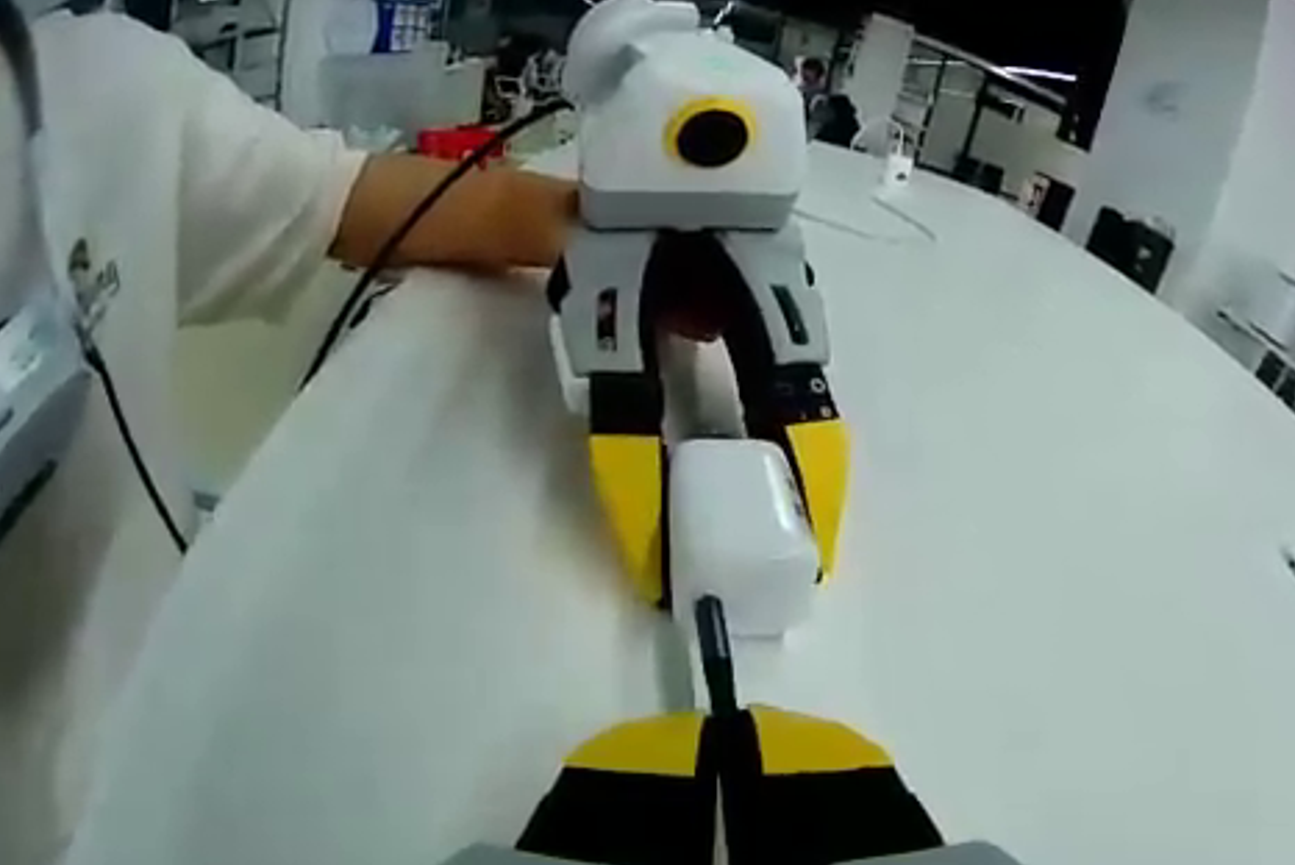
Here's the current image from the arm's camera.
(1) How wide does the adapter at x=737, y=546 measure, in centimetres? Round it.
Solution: About 4 centimetres, judging by the image.
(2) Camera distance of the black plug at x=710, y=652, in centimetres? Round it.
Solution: 14 centimetres or so.
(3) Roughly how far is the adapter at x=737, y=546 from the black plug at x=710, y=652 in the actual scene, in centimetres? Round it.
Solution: About 3 centimetres apart.
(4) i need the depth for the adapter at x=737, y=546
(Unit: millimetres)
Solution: Around 144 millimetres.
